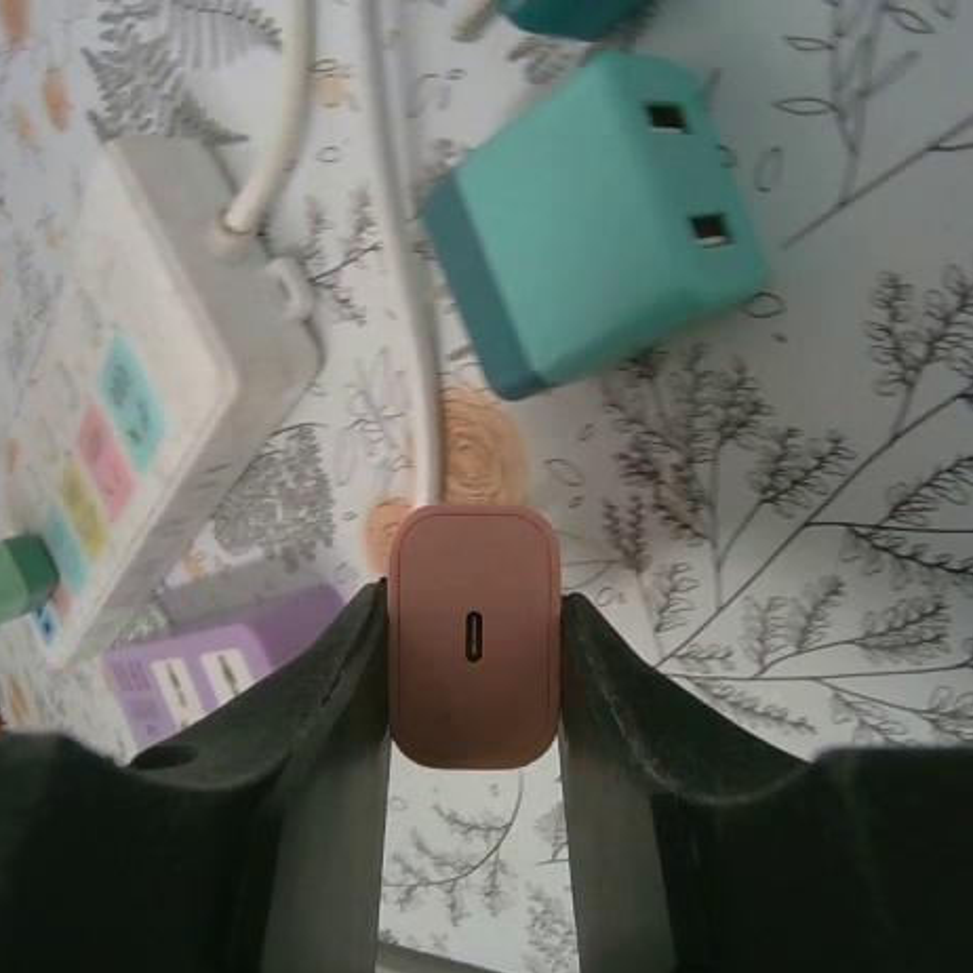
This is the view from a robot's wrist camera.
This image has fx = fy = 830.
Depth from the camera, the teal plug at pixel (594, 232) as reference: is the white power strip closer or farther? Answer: farther
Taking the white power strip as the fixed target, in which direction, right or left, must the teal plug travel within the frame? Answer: left
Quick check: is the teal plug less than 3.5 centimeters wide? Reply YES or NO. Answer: NO
